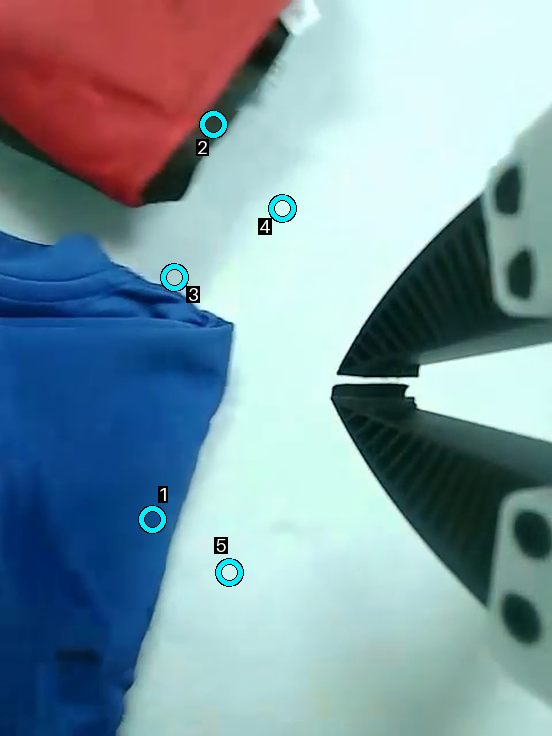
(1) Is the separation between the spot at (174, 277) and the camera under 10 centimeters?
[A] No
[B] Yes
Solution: [A] No
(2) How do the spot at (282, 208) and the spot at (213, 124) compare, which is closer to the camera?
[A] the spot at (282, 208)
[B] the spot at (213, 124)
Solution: [B] the spot at (213, 124)
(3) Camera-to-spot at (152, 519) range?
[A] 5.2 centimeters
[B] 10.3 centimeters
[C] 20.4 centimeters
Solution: [C] 20.4 centimeters
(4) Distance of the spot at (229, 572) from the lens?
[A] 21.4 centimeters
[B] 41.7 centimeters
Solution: [A] 21.4 centimeters
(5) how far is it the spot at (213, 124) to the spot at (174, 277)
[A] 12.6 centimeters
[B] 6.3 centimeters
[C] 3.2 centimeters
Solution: [B] 6.3 centimeters
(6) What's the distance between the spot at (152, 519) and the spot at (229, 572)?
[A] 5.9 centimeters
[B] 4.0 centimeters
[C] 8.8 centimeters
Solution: [B] 4.0 centimeters
